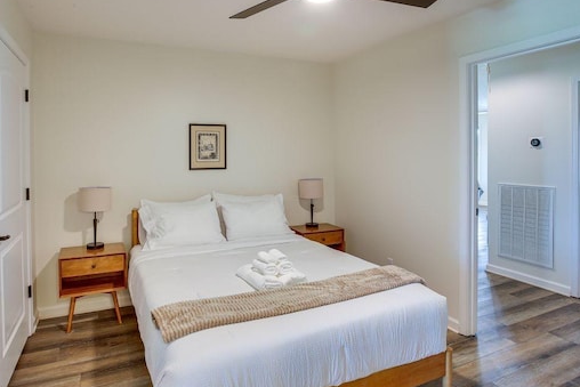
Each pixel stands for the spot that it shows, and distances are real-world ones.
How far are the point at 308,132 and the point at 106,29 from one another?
2235 millimetres

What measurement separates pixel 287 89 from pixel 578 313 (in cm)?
345

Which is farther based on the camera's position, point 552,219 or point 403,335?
point 552,219

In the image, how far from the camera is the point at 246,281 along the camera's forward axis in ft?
8.23

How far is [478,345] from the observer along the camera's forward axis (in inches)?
116

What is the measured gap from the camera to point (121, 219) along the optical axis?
12.0 feet

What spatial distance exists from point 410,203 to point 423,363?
1.65 m

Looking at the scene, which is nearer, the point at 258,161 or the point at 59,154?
the point at 59,154

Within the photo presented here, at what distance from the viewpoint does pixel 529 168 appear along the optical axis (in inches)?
166

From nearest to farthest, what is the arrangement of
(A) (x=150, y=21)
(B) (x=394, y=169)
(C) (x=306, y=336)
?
(C) (x=306, y=336) < (A) (x=150, y=21) < (B) (x=394, y=169)

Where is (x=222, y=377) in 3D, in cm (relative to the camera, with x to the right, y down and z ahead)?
(-28, 74, 166)

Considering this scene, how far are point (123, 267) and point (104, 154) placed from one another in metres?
1.05

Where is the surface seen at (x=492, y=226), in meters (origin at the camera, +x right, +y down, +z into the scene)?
(2.39, 0.38, 4.70)

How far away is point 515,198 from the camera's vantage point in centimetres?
440

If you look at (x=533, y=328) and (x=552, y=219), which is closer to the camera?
(x=533, y=328)

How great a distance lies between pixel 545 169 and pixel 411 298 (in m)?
2.83

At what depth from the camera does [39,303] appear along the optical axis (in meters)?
3.46

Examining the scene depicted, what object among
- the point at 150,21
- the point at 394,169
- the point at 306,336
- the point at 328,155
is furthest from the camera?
the point at 328,155

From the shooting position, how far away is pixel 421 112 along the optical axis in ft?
11.0

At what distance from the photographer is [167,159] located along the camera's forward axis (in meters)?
3.81

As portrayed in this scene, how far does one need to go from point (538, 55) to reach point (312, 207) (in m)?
2.82

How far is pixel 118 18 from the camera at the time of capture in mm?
2964

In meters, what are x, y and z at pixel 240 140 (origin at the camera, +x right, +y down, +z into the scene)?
(-0.52, -0.55, 4.12)
